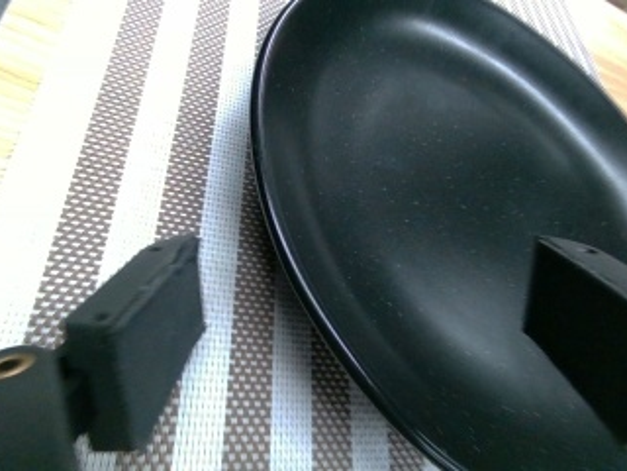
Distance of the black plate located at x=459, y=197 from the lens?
0.168 m

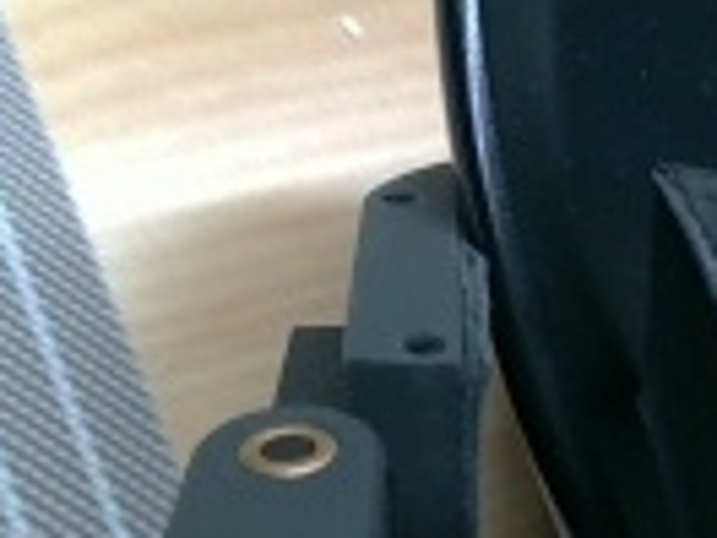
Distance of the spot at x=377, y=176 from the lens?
0.231 m

